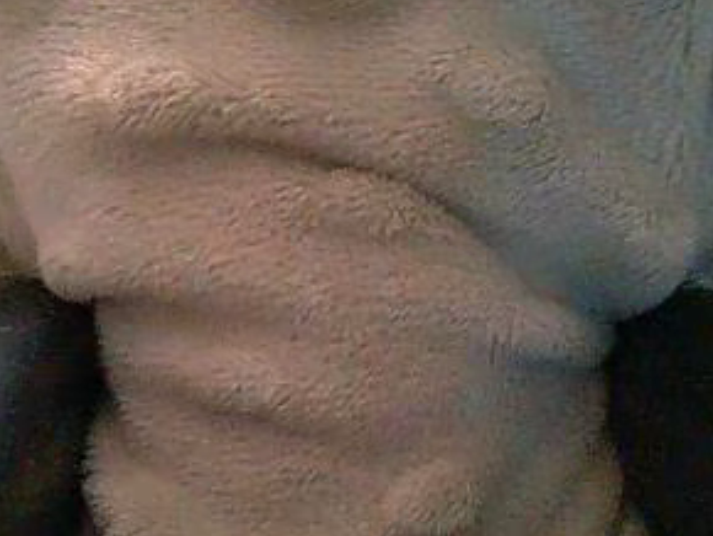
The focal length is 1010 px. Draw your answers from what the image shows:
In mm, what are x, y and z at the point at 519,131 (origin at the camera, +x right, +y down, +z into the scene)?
(12, -10, 76)

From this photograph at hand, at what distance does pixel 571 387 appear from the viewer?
89 mm

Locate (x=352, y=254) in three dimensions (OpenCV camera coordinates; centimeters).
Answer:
(0.0, -0.1, 7.6)

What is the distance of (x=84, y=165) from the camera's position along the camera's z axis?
0.258 feet

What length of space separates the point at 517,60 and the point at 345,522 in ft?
0.127

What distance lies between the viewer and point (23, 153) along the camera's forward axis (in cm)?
8.0

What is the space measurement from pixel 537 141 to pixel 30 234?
4.5 centimetres

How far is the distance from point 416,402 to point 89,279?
0.093 feet

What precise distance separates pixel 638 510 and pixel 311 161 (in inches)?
1.75

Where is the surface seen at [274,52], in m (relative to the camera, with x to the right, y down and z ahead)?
(-0.006, -0.016, 0.074)

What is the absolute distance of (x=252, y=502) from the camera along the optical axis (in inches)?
3.19

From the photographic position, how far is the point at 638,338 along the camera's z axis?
91mm

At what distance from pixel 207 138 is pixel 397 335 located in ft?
0.069

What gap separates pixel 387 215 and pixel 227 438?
0.023 m

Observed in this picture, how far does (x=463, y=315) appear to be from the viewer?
8.0cm

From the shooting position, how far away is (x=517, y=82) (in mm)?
75

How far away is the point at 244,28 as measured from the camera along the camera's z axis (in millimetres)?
74

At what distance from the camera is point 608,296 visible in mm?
86
